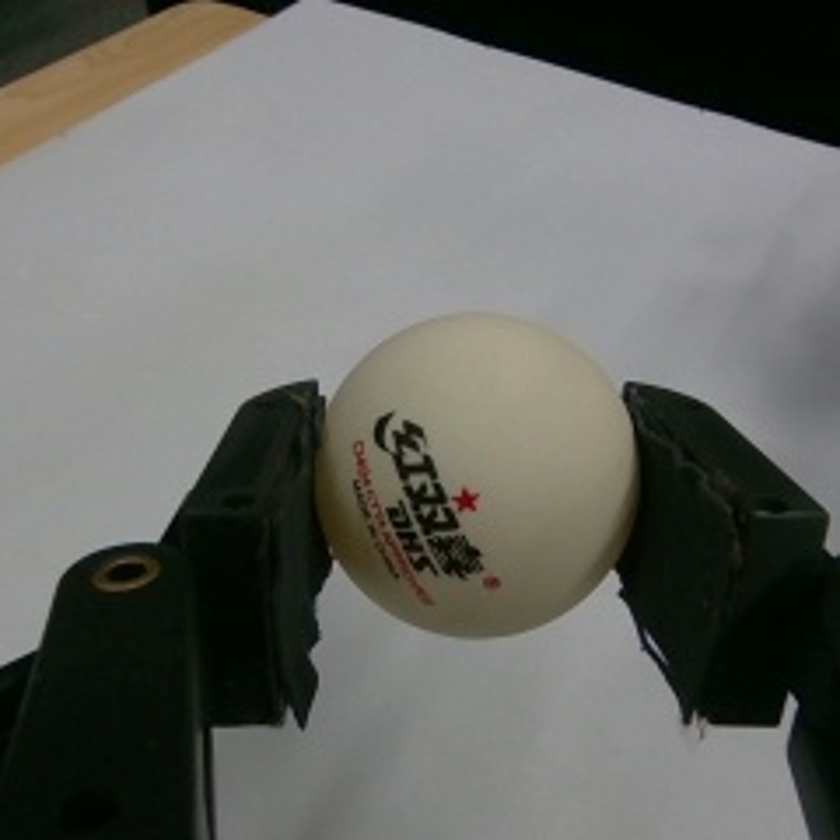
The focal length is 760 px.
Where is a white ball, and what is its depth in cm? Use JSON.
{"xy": [477, 442], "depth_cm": 7.0}
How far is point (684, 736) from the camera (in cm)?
18.8
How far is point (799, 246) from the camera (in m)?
0.320
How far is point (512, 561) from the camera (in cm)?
7.1
